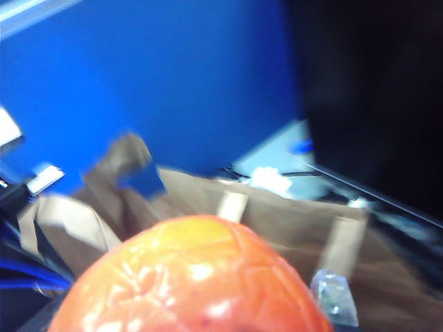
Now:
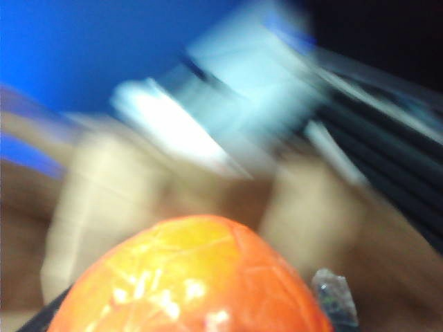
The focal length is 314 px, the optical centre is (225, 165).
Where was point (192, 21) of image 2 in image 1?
[243, 143]
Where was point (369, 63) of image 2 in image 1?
[378, 188]
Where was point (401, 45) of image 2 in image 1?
[399, 178]
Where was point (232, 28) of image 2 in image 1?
[272, 148]
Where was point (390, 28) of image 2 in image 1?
[390, 167]
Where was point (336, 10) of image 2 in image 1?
[353, 152]
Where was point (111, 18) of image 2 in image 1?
[189, 140]
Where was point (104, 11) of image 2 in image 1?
[186, 136]
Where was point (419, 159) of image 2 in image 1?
[426, 264]
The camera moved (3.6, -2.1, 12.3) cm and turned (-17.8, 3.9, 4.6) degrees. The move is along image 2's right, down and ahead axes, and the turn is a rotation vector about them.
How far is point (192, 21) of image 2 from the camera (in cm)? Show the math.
Match in image 1: (243, 143)
Lens distortion: small
Corrected for the turn = (243, 143) rotated by (17.8, -3.9, -4.6) degrees = (216, 39)
Parallax in x = 216 - 192 = 24 px
Pixels from centre = 216 - 225 = -9 px
Depth = (focal length · move right - pixels from centre · move ahead) / parallax = (314 · 3.6 - (-9) · 12.3) / 24 = (1130.4 - (-110.7)) / 24 = 1241.1 / 24 = 51.7 cm
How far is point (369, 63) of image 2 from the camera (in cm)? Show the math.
Match in image 1: (378, 188)
Lens distortion: small
Corrected for the turn = (378, 188) rotated by (17.8, -3.9, -4.6) degrees = (354, 78)
Parallax in x = 354 - 369 = -15 px
Pixels from centre = 354 - 225 = 129 px
Depth = (focal length · move right - pixels from centre · move ahead) / parallax = (314 · 3.6 - 129 · 12.3) / (-15) = (1130.4 - 1586.7) / (-15) = -456.3 / (-15) = 30.4 cm
